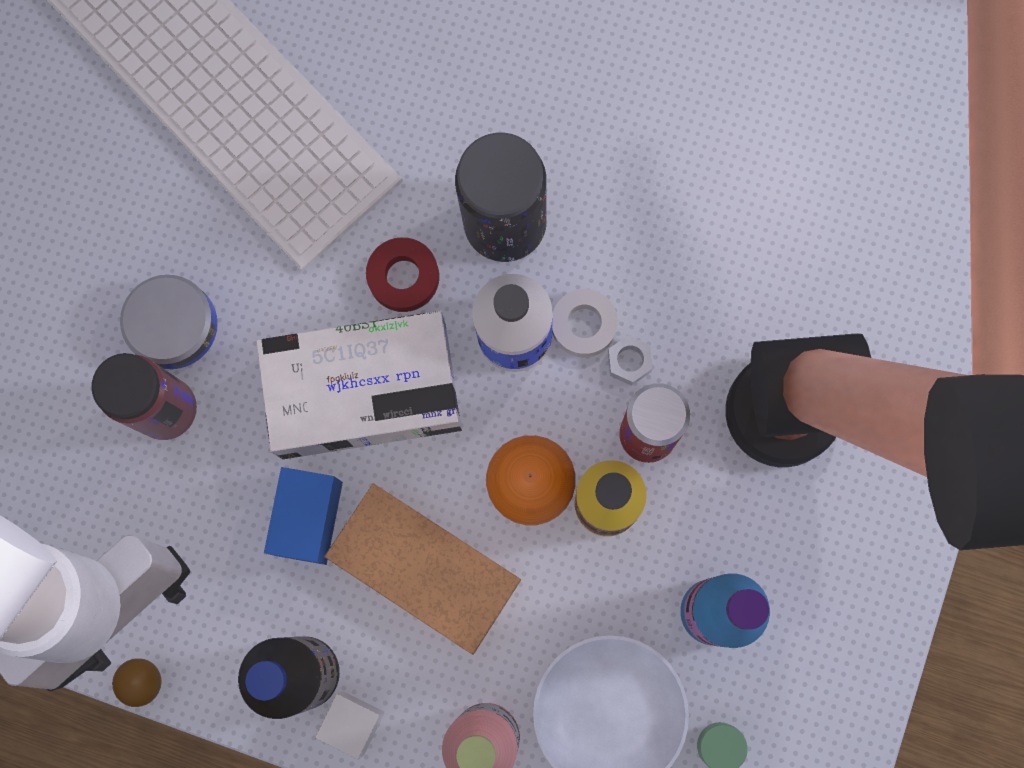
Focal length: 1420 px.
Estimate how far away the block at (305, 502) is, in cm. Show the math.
Actual size ≈ 7.8 cm
Opposite edges: (295, 559), (312, 472)
Apparent size = √((312 - 295)² + (559 - 472)²) = 89 px
Depth = focal length × actual size / apparent size = 1420 × 7.8 / 89 = 124.4 cm
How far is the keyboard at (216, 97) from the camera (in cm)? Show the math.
Actual size ≈ 12.9 cm
Opposite edges: (176, 136), (273, 45)
Apparent size = √((273 - 176)² + (136 - 45)²) = 133 px
Depth = focal length × actual size / apparent size = 1420 × 12.9 / 133 = 137.7 cm
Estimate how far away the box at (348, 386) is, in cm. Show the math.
Actual size ≈ 17.1 cm
Opposite edges: (264, 400), (452, 370)
Apparent size = √((452 - 264)² + (400 - 370)²) = 190 px
Depth = focal length × actual size / apparent size = 1420 × 17.1 / 190 = 127.8 cm
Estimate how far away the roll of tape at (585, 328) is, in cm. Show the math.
Actual size ≈ 6.3 cm
Opposite edges: (585, 289), (585, 356)
Apparent size = 356 - 289 = 67 px
Depth = focal length × actual size / apparent size = 1420 × 6.3 / 67 = 133.5 cm
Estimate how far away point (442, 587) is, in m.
1.263
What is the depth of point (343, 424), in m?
1.261
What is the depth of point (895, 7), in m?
1.379
